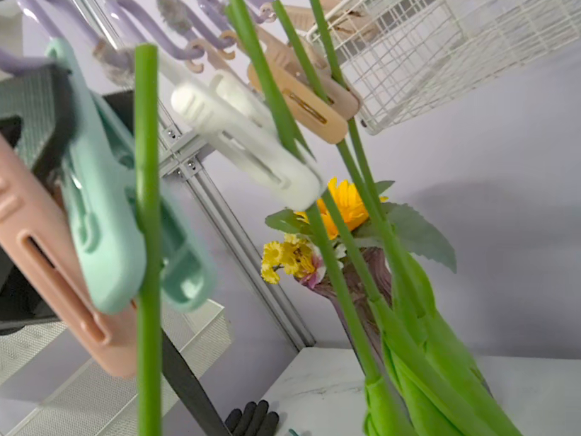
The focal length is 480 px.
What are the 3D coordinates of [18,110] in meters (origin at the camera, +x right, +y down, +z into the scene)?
(-0.058, -0.022, 0.091)

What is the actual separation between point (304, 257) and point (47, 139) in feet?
1.302

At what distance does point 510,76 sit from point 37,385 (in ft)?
2.107

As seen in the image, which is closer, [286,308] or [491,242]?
[491,242]

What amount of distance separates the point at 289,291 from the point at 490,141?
0.412 m

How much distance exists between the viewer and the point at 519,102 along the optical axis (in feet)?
1.638

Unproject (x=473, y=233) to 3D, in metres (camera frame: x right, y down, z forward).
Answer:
(0.184, 0.017, 0.595)

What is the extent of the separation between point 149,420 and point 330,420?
0.622 metres

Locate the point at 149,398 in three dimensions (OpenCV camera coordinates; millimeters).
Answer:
(-25, 31, 82)

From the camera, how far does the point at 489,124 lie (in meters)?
0.524

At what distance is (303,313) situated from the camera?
2.817 ft

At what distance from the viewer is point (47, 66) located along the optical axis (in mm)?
90

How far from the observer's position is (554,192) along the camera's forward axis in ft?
1.719

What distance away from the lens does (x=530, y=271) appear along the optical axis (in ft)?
1.897

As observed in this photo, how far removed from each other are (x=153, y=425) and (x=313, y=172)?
79 millimetres

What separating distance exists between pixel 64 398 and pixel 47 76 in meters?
0.640

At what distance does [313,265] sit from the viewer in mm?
475

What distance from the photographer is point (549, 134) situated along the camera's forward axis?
500 millimetres

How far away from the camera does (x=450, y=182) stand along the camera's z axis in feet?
1.902
